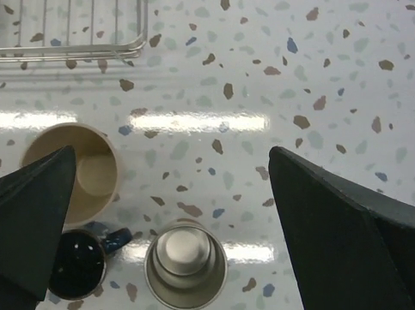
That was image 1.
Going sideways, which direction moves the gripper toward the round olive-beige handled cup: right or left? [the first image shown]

Left.

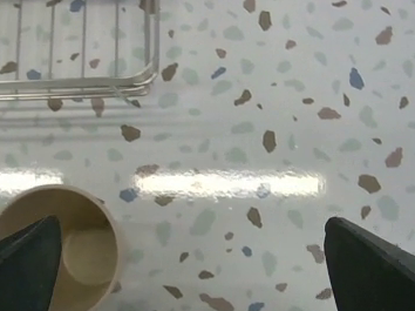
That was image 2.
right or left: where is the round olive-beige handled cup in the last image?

Left.

